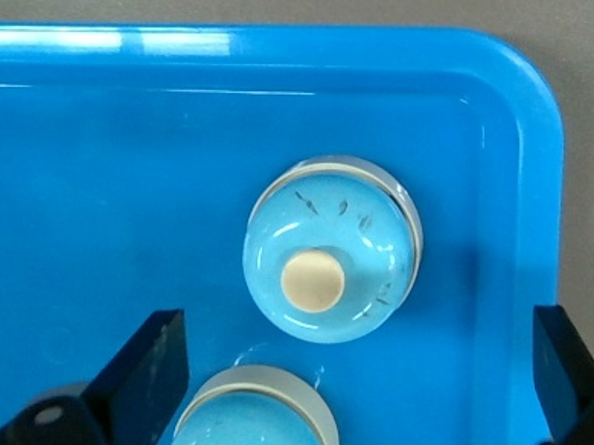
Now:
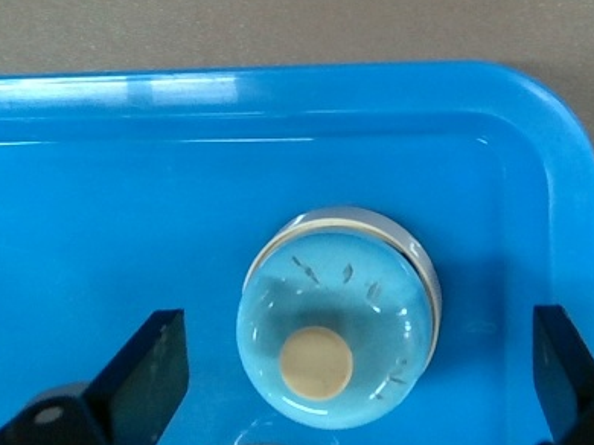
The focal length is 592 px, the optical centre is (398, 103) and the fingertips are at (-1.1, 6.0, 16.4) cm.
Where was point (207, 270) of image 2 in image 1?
[216, 207]
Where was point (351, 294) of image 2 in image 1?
[345, 225]
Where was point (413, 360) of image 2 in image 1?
[396, 284]
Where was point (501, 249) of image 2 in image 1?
[477, 206]
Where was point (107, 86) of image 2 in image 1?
[132, 36]
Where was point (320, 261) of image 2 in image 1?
[319, 196]
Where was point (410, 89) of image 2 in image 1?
[405, 50]
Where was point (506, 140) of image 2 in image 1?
[485, 101]
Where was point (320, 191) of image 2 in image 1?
[321, 140]
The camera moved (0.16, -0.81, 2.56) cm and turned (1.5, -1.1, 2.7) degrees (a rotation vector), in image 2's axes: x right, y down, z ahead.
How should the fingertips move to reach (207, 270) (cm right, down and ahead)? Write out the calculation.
Match in image 1: (216, 207)
Lens distortion: small
With the camera's turn undone = (216, 207) rotated by (-1.5, 1.1, -2.7) degrees = (233, 231)
Disparity in y = 231 - 270 = -39 px
Pixels from centre = 231 - 103 = 128 px
Depth = (focal length · move down - pixels from centre · move ahead) / disparity = (592 · (-0.81) - 128 · 2.56) / (-39) = (-479.52 - 327.68) / (-39) = -807.2 / (-39) = 20.7 cm
Right of the camera = (x - centre x) · depth / focal length = (207 - 398) · 20.7 / 592 = -6.7 cm
Down from the camera = (y - centre y) · depth / focal length = (270 - 103) · 20.7 / 592 = 5.8 cm
From the fingertips = (right, down, depth) - fingertips = (-6.7, 5.8, 20.7) - (-1.1, 6.0, 16.4) = (-5.6, -0.2, 4.3) cm
Between the fingers? no
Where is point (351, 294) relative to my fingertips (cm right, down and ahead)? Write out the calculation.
Match in image 1: (345, 225)
Lens distortion: small
With the camera's turn undone = (345, 225) rotated by (-1.5, 1.1, -2.7) degrees = (362, 243)
Disparity in y = 243 - 294 = -51 px
Pixels from centre = 243 - 103 = 140 px
Depth = (focal length · move down - pixels from centre · move ahead) / disparity = (592 · (-0.81) - 140 · 2.56) / (-51) = (-479.52 - 358.4) / (-51) = -837.92 / (-51) = 16.4 cm
Right of the camera = (x - centre x) · depth / focal length = (351 - 398) · 16.4 / 592 = -1.3 cm
Down from the camera = (y - centre y) · depth / focal length = (294 - 103) · 16.4 / 592 = 5.3 cm
From the fingertips = (right, down, depth) - fingertips = (-1.3, 5.3, 16.4) - (-1.1, 6.0, 16.4) = (-0.2, -0.7, 0.0) cm
Between the fingers? yes
